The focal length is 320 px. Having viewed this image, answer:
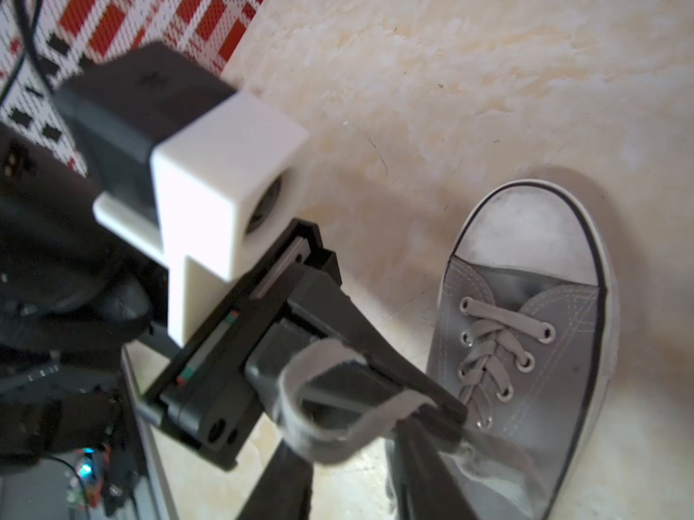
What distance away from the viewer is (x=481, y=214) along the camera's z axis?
19.0 cm

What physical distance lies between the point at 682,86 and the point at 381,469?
0.28 metres

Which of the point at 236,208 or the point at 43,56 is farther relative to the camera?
the point at 43,56

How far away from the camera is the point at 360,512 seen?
21.5cm

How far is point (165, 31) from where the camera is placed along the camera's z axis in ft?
1.70

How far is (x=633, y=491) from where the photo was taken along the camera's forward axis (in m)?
0.15

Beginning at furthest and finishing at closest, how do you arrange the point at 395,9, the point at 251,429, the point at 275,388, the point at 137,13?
the point at 137,13 > the point at 395,9 > the point at 251,429 > the point at 275,388

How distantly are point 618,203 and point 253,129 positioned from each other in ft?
0.69

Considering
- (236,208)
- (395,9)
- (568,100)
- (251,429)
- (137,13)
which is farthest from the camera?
(137,13)

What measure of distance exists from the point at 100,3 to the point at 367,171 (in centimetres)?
48.0

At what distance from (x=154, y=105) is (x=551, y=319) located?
17.3cm

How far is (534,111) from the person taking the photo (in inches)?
8.89

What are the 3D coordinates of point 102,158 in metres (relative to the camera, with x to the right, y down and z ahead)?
(-0.055, -0.021, 0.073)

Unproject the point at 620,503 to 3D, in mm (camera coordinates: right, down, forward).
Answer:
(131, 109, 150)

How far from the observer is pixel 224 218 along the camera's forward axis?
6.6cm

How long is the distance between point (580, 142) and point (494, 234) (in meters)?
0.09

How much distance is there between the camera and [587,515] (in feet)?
0.51

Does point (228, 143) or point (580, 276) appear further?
point (580, 276)

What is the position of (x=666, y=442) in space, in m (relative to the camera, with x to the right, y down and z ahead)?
(0.150, 0.080, 0.147)

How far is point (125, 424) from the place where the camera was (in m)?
0.38

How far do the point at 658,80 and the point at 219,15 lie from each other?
61.6cm

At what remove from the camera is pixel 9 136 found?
0.358 ft

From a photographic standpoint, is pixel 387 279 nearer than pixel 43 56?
Yes
